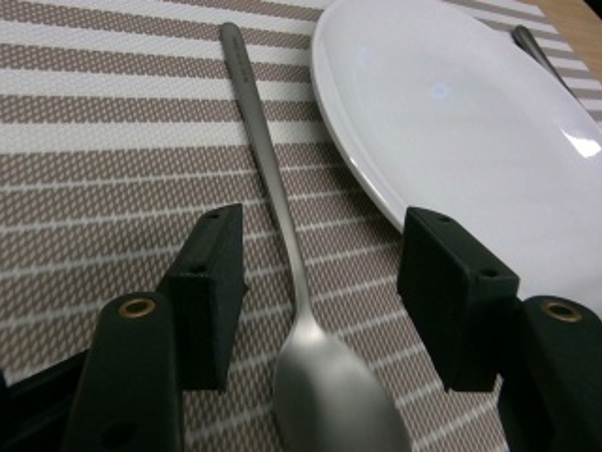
the spot at pixel (x=427, y=104) z distance from camera (centimetres) = 21.1
depth at the silver spoon at pixel (x=301, y=283) (centimetres) = 13.1
camera depth of the striped placemat at pixel (x=29, y=189) (centimetres) = 11.3
the white plate at pixel (x=490, y=149) depth from viewpoint (centimetres) = 21.5
